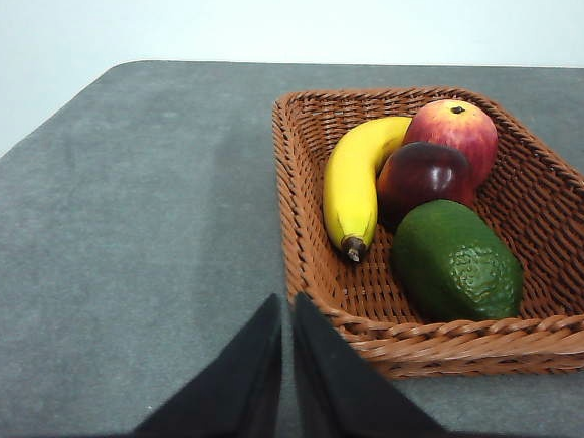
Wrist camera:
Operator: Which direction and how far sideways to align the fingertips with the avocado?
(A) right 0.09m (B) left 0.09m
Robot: (A) right 0.09m
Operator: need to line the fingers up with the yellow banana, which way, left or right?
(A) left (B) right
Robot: (B) right
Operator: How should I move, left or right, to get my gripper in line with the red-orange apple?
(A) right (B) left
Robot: (A) right
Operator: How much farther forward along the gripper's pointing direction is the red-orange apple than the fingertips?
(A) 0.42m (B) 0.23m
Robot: (B) 0.23m
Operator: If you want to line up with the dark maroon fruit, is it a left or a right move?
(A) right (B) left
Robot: (A) right
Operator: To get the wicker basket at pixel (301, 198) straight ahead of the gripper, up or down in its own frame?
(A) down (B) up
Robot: (A) down
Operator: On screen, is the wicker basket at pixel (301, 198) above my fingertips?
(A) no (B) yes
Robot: (B) yes
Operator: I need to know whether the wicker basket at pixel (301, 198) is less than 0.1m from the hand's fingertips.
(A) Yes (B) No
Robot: (B) No
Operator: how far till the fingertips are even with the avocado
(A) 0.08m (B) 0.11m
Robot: (B) 0.11m
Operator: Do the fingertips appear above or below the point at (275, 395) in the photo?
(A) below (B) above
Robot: (B) above
